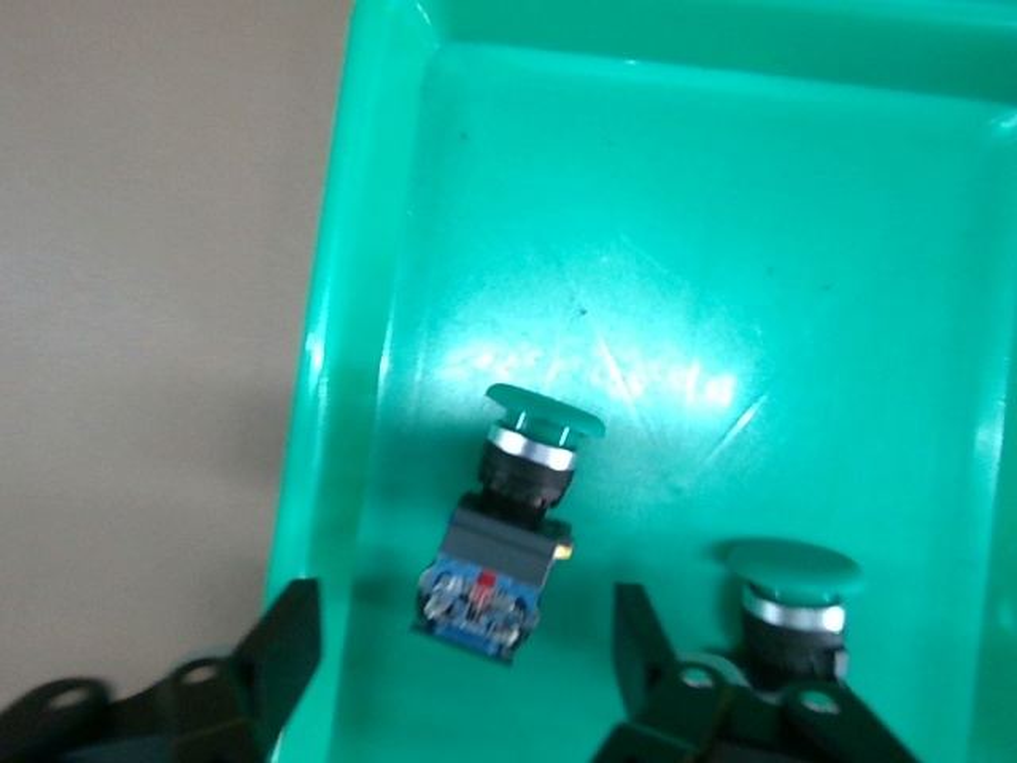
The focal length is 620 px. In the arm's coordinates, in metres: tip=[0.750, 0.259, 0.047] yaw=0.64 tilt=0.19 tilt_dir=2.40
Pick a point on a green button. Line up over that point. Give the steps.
Green button: at (518, 509)
Spot straight below the gripper: (477, 591)
Error right in the image ≈ 0.012 m
Error up in the image ≈ 0.023 m
Image right, in the arm's axes = (cos(yaw), sin(yaw)) = (cos(0.64), sin(0.64)) = (0.802, 0.597)
Image up, in the arm's axes = (-sin(yaw), cos(yaw)) = (-0.597, 0.802)
Move = error right × image right + error up × image up = 0.012 × (0.802, 0.597) + 0.023 × (-0.597, 0.802) = (-0.004, 0.026) m
New position = tip + move = (0.750, 0.259) + (-0.004, 0.026) = (0.746, 0.285) m
Length of the move = √((-0.004)² + 0.026²) = 0.026 m
Lined up already (within 0.02 m)? 0.026 ≥ 0.02, so no
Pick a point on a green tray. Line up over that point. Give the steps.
Green tray: at (715, 205)
Spot straight below the gripper: (477, 591)
Error right in the image ≈ 0.083 m
Error up in the image ≈ 0.124 m
Image right, in the arm's axes = (cos(yaw), sin(yaw)) = (cos(0.64), sin(0.64)) = (0.802, 0.597)
Image up, in the arm's axes = (-sin(yaw), cos(yaw)) = (-0.597, 0.802)
Move = error right × image right + error up × image up = 0.083 × (0.802, 0.597) + 0.124 × (-0.597, 0.802) = (-0.007, 0.149) m
New position = tip + move = (0.750, 0.259) + (-0.007, 0.149) = (0.743, 0.408) m
Length of the move = √((-0.007)² + 0.149²) = 0.149 m
Lined up already (within 0.02 m)? 0.149 ≥ 0.02, so no
